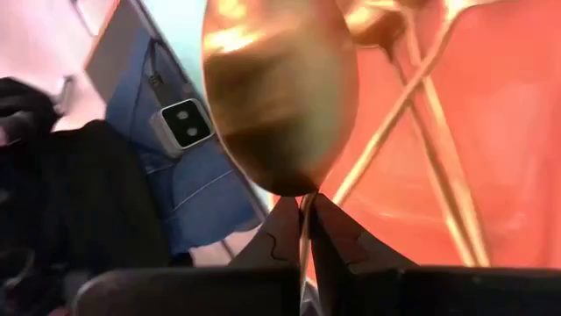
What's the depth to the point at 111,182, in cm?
50.5
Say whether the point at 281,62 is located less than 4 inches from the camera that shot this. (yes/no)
yes
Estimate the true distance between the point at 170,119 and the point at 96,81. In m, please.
1.574
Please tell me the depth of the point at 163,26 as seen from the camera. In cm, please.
27.0
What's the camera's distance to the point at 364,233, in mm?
69
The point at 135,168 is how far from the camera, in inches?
20.3
